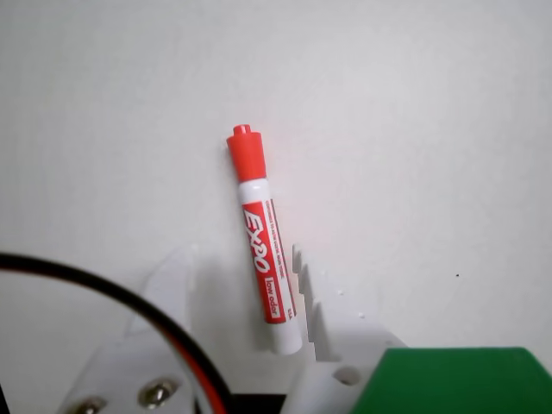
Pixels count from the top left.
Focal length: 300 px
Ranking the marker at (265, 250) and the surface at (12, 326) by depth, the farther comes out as the surface at (12, 326).
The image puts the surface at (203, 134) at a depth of 16.8 centimetres.
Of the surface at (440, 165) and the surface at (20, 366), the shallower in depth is the surface at (440, 165).
